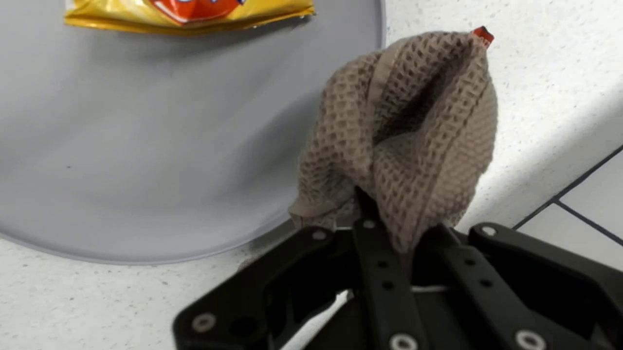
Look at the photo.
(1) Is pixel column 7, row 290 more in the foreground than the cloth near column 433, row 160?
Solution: No
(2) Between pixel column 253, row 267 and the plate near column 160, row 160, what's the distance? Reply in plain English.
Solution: The straight-line distance between pixel column 253, row 267 and the plate near column 160, row 160 is 15 cm.
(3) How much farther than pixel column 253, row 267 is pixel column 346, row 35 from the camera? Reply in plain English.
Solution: The depth gap between pixel column 253, row 267 and the farther pixel column 346, row 35 is 12 cm.
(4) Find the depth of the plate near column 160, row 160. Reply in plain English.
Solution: Looking through the camera, the plate near column 160, row 160 is about 22 cm away.
